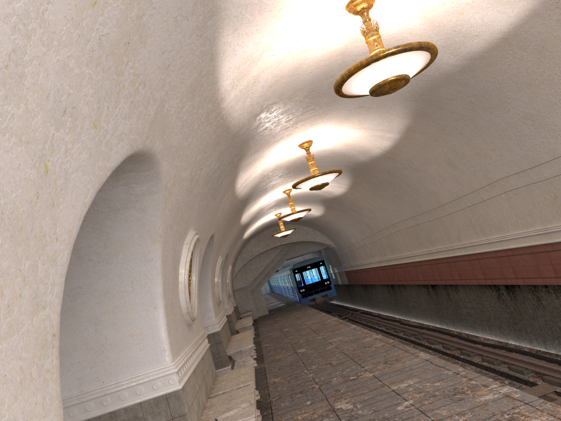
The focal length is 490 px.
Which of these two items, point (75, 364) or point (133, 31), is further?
point (75, 364)

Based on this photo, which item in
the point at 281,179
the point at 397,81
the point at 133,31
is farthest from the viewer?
the point at 281,179

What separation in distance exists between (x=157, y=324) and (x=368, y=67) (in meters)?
3.12

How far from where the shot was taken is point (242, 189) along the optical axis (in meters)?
9.97

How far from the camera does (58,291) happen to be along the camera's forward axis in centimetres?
221

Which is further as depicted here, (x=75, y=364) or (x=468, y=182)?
(x=468, y=182)

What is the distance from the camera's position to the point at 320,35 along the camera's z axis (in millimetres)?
5123

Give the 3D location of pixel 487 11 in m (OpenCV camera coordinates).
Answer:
(2.14, -2.06, 5.10)

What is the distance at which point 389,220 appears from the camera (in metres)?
14.4

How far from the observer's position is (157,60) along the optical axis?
2927 millimetres

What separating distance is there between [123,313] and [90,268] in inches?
21.7

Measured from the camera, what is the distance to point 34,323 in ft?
6.40

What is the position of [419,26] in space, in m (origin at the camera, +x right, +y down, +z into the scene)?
(1.55, -2.05, 5.48)

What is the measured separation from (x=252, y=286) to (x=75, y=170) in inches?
902

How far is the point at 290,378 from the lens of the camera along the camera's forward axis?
8403 millimetres

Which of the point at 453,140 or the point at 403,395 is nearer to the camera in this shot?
the point at 403,395

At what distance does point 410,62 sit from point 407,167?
6.30 m

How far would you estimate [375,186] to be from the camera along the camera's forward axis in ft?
42.0

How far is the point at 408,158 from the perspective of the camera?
394 inches

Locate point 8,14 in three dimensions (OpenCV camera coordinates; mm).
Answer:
(-846, -608, 1525)

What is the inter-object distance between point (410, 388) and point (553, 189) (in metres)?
3.65

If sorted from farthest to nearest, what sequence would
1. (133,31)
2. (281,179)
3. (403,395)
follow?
(281,179) > (403,395) > (133,31)

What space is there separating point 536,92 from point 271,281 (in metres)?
50.5
